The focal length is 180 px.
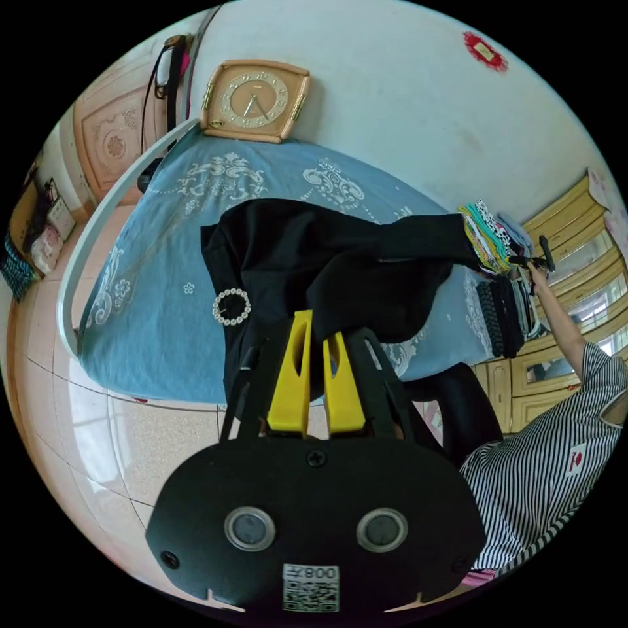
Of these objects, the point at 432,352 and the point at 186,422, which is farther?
the point at 186,422

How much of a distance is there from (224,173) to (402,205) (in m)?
0.959

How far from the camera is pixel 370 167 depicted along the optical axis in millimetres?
932

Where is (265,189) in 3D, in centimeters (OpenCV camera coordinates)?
(-19.6, -49.3, 58.2)

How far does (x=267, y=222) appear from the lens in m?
0.479

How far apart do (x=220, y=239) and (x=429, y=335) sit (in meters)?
0.789

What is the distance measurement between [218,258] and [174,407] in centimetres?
102.1

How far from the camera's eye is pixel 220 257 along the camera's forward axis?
16.51 inches

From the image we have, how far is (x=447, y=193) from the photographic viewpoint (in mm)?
1097

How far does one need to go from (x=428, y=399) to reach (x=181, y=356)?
102.7 centimetres

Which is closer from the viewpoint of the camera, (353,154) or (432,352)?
(432,352)

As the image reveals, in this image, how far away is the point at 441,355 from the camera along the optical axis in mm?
654

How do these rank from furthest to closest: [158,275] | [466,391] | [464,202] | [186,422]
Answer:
[464,202] > [186,422] > [466,391] > [158,275]

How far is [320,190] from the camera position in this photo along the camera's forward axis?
689 mm

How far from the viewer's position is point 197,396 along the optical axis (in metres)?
0.352

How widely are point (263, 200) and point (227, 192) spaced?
172 millimetres

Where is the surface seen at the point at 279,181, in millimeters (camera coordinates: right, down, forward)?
(-152, -562, 620)

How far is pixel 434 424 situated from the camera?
4.834 feet

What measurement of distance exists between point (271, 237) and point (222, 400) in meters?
0.441

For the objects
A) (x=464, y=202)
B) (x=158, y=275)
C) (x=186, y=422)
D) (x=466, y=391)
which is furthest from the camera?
(x=464, y=202)

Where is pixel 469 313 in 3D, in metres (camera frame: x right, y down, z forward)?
(0.879, -0.033, 0.846)

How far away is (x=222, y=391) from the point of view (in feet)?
1.218

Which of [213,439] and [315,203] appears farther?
[213,439]
